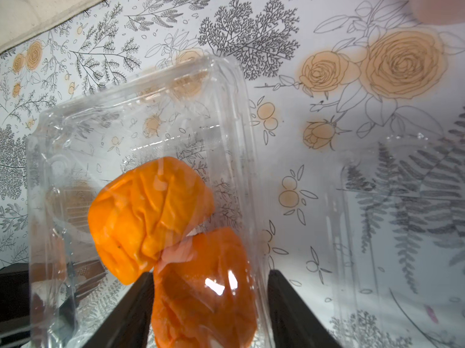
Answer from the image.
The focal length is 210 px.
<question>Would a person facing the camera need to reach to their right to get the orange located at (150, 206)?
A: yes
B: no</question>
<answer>A</answer>
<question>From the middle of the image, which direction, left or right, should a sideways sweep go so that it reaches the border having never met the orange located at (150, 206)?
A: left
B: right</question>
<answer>B</answer>
